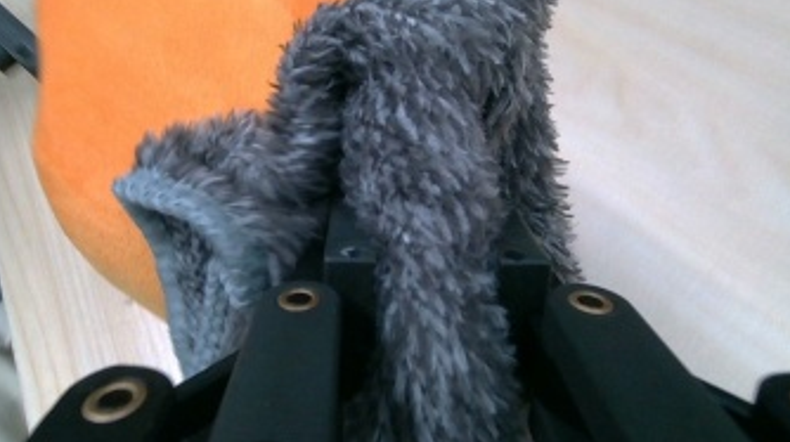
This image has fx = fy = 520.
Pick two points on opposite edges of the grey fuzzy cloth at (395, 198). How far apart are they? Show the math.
True size ≈ 8.1 cm
Edge pixels: (133, 216), (562, 187)
Size in pixels = sqrt((562 - 133)^2 + (216 - 187)^2) = 430 px
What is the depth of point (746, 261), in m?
0.155
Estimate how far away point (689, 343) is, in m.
0.145
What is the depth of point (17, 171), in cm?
24.9
